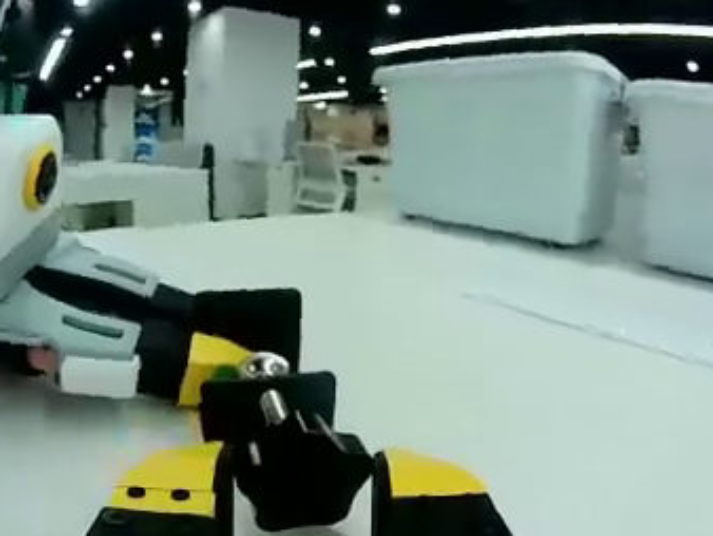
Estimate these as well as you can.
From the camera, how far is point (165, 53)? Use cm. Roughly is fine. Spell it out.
four hundred forty-six centimetres
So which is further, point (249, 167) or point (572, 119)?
point (249, 167)
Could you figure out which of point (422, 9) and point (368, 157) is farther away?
point (422, 9)
